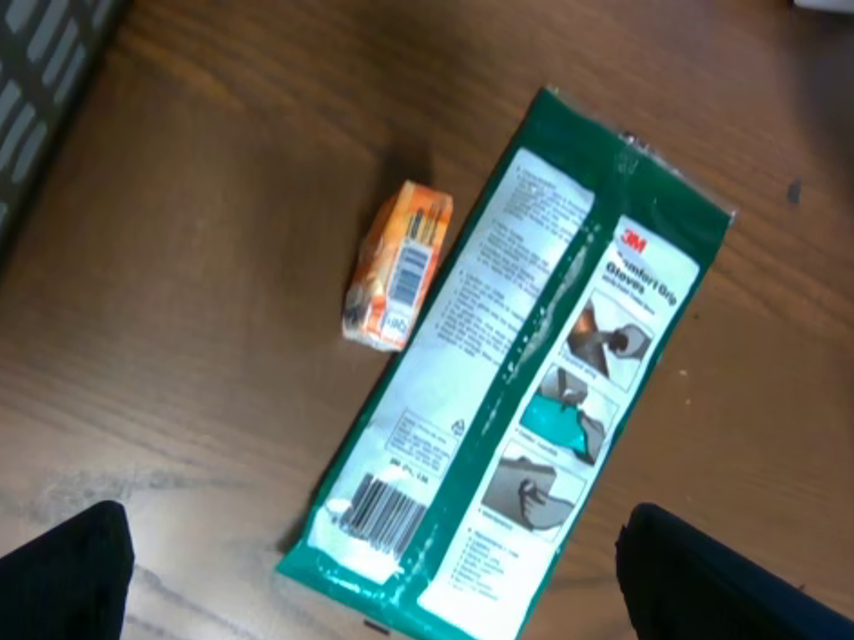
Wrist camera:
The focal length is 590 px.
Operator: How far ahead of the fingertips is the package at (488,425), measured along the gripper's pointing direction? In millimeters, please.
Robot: Roughly 188 millimeters.
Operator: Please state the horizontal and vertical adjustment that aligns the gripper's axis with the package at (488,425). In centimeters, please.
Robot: It's 6.4 centimeters right and 11.3 centimeters down.
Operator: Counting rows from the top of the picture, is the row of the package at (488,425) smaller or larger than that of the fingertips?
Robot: The row number is smaller for the package at (488,425).
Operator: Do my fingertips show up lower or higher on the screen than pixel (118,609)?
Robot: The fingertips are higher in the frame.
